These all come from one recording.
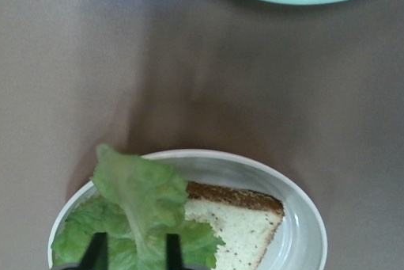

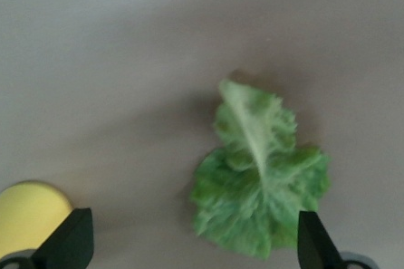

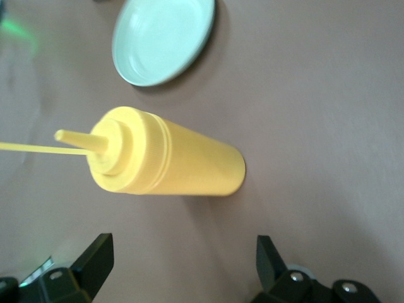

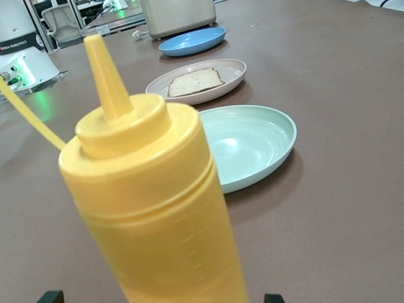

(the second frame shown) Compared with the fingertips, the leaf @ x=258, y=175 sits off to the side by 1.6 in to the right.
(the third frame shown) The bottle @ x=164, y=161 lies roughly 2.2 in from the fingertips.
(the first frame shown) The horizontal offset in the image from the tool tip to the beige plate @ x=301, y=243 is 4.5 in to the right.
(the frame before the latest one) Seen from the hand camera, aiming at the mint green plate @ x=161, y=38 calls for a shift up.
